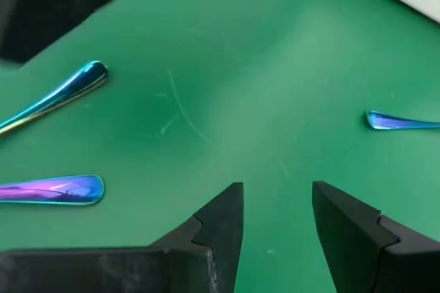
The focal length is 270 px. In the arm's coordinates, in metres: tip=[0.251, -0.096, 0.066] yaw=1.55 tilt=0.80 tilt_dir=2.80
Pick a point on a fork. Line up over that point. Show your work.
Fork: pixel (438, 127)
Going straight down, the gripper lands at: (234, 220)
Error right in the picture ≈ 0.206 m
Error up in the picture ≈ 0.097 m
Picture right, in the arm's axes = (cos(yaw), sin(yaw)) = (cos(1.55), sin(1.55)) = (0.021, 1.000)
Picture up, in the arm's axes = (-sin(yaw), cos(yaw)) = (-1.000, 0.021)
Move = error right × picture right + error up × picture up = 0.206 × (0.021, 1.000) + 0.097 × (-1.000, 0.021) = (-0.093, 0.208) m
Target = tip + move = (0.251, -0.096) + (-0.093, 0.208) = (0.158, 0.112) m
Distance to move = √((-0.093)² + 0.208²) = 0.228 m
Lined up before the move (within 0.02 m)? 0.228 ≥ 0.02, so no
